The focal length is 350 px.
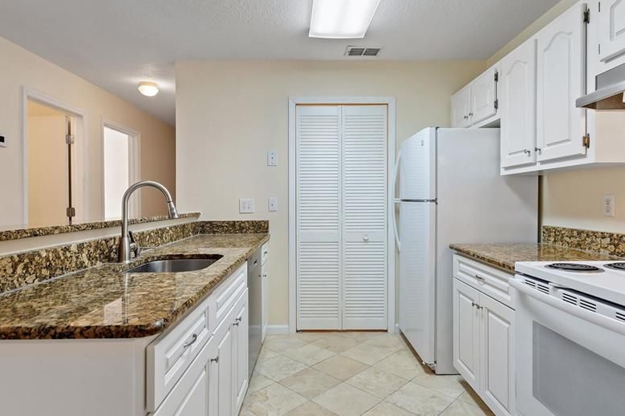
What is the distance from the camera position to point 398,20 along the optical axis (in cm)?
223

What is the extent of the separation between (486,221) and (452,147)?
0.53m

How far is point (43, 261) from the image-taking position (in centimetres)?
126

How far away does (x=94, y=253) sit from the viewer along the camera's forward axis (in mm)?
1544

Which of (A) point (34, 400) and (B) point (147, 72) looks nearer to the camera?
(A) point (34, 400)

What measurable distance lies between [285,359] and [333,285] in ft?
2.41

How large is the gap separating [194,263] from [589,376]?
176cm

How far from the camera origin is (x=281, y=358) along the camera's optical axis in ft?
8.35

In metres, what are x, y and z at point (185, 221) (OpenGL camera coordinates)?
(-0.96, -0.10, -2.76)

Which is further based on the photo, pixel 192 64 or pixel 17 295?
pixel 192 64

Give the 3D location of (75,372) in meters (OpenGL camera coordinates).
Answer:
(-0.53, -0.37, -0.83)

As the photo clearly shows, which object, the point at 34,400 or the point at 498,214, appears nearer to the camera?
the point at 34,400

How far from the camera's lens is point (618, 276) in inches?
43.0

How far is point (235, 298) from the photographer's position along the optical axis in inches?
66.5

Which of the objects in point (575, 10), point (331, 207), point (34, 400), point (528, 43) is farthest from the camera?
point (331, 207)

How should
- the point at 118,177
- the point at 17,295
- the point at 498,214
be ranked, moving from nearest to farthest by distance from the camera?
the point at 17,295
the point at 498,214
the point at 118,177

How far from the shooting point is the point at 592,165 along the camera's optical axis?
155 cm

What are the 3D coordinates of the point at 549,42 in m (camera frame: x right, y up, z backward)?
(1.19, 0.83, -1.61)

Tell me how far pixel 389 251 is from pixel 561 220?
1314 mm

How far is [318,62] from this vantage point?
2.96m

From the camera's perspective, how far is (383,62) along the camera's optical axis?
2931 millimetres

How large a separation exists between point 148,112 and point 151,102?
670mm

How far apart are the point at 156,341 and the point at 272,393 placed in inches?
56.9
